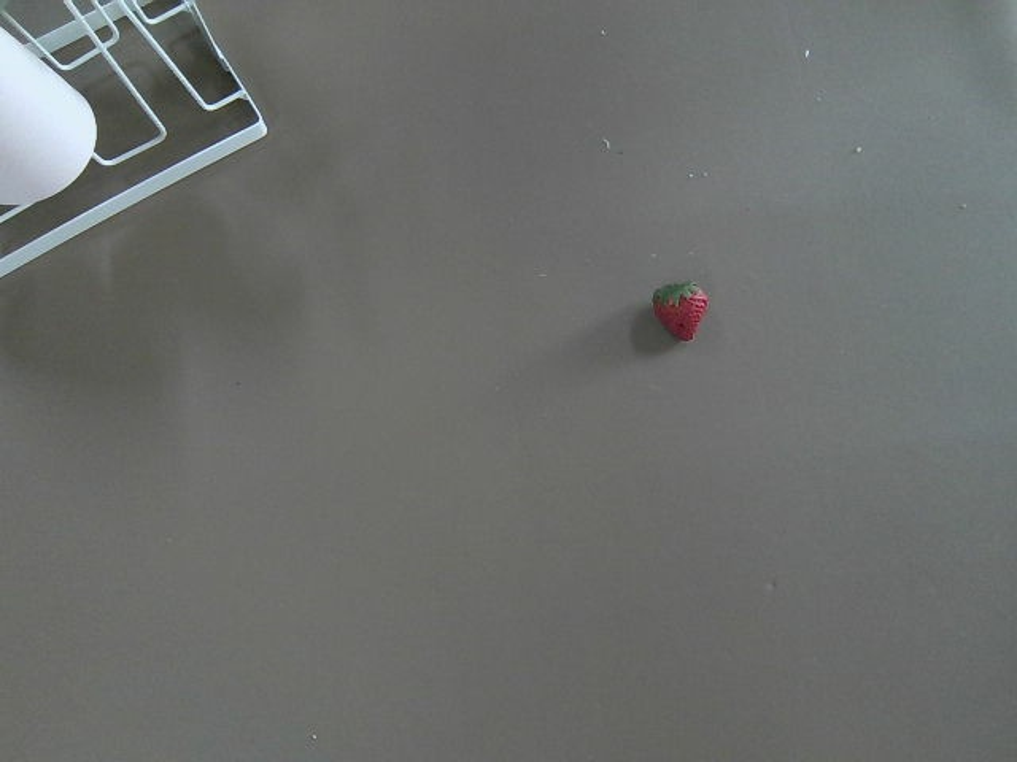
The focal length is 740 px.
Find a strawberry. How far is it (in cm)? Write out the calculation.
Pixel: (679, 302)
Edge pixels: (663, 325), (699, 289)
Size in the image = √((699 − 663)² + (325 − 289)²) = 51 px
Physical size ≈ 3.0 cm
Depth = focal length × physical size ÷ size in the image = 740 × 3.0 ÷ 51 = 43.5 cm
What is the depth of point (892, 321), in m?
0.483
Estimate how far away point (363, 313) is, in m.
0.461
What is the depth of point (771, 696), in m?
0.426
